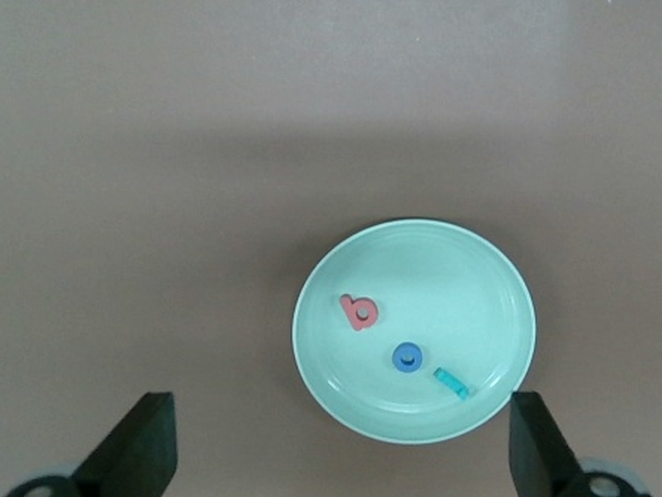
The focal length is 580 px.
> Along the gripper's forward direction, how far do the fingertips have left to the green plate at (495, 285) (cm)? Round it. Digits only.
31
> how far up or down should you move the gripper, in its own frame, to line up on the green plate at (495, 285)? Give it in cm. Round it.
5 down
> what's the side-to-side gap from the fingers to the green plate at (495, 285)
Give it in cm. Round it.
11 right
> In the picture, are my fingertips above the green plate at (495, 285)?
no
